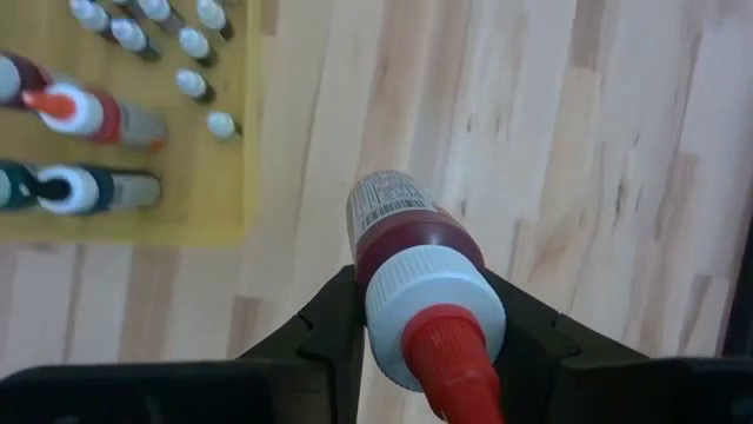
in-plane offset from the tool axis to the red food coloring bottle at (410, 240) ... 0.2 centimetres to the left, 1.6 centimetres up
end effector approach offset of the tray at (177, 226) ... 20.5 centimetres
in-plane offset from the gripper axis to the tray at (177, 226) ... 18.3 centimetres to the left, 6.9 centimetres down
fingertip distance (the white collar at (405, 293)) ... 2.9 centimetres
